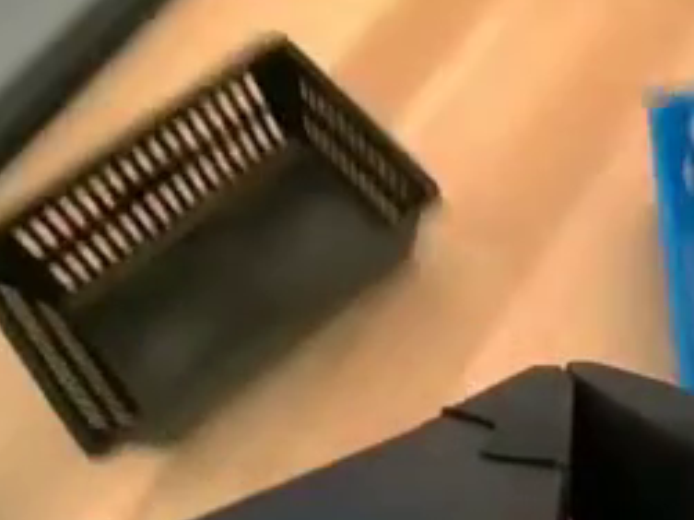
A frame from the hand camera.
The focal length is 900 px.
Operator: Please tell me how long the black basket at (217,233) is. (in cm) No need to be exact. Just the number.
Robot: 17
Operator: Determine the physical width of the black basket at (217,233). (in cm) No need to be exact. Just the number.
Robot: 11
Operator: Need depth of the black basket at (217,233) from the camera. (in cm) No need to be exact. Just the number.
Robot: 42
